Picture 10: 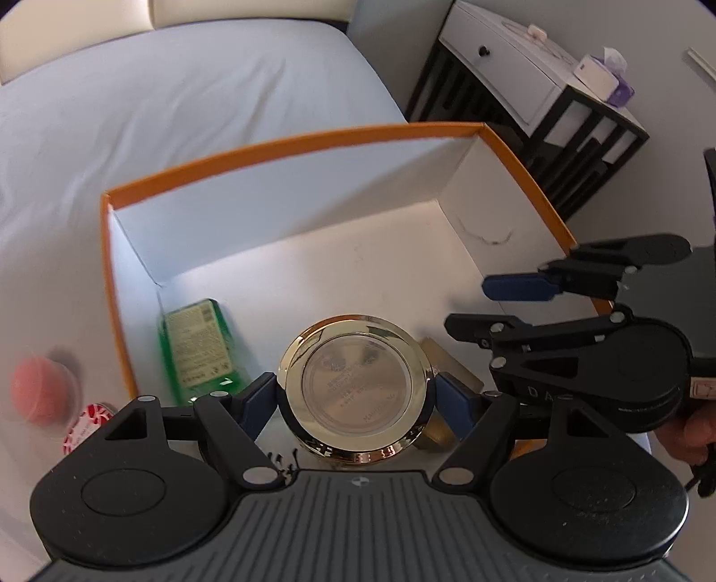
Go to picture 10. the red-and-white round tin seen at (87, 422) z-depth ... 0.168 meters
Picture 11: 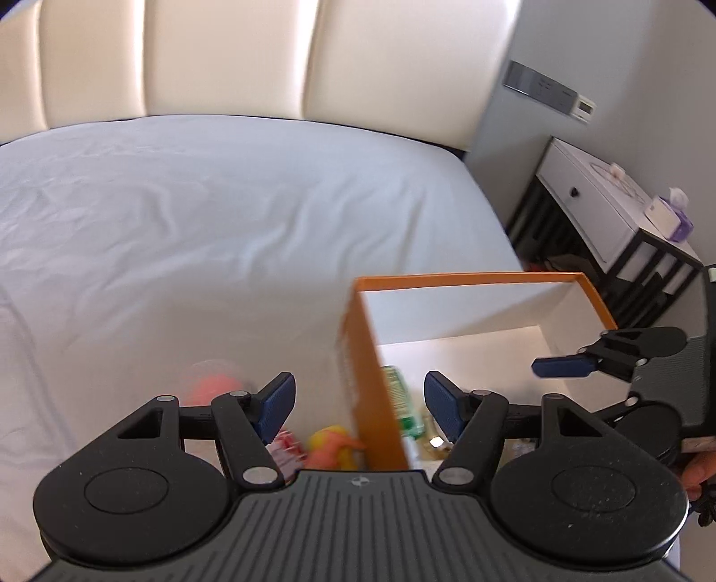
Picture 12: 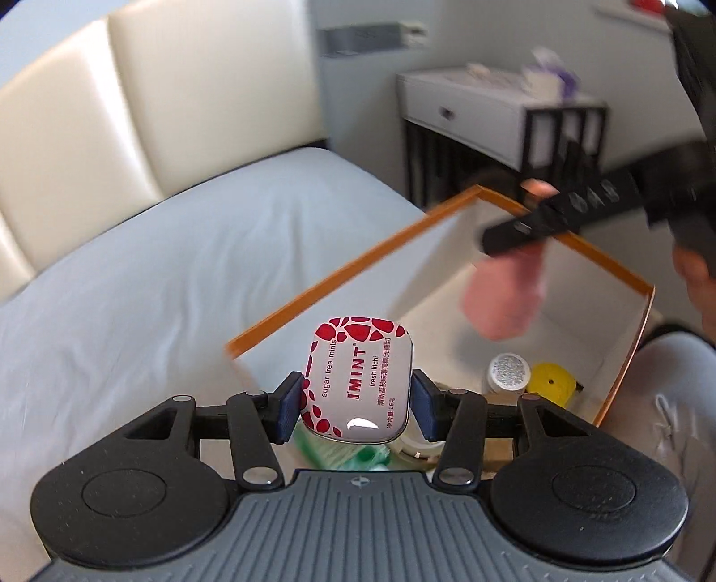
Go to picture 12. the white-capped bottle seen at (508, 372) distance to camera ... 0.259 meters
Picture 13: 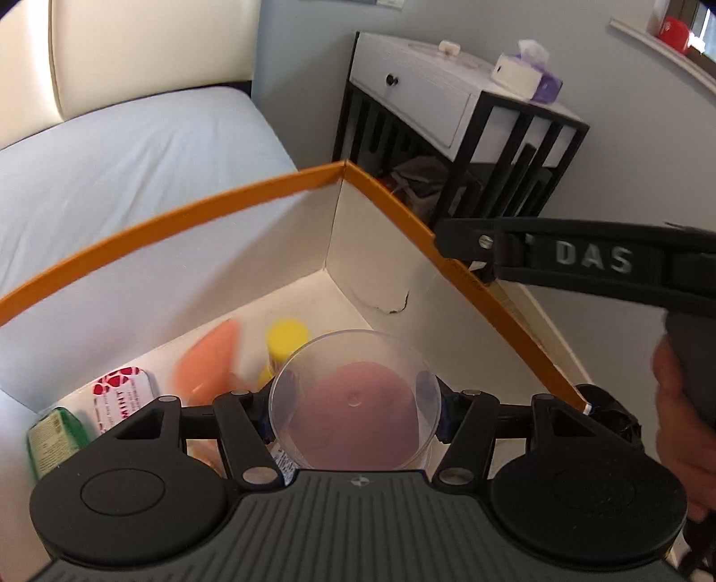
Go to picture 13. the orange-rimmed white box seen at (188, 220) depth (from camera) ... 0.165 meters
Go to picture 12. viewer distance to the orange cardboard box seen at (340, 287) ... 0.274 meters
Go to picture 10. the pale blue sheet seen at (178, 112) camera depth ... 0.339 meters
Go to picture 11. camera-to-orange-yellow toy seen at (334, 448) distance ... 0.247 meters
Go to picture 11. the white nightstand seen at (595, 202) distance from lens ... 0.653 meters
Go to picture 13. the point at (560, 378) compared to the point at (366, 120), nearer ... the point at (560, 378)
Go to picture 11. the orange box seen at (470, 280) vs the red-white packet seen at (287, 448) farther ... the orange box
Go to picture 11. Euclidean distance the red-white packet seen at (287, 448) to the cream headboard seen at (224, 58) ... 0.861 meters
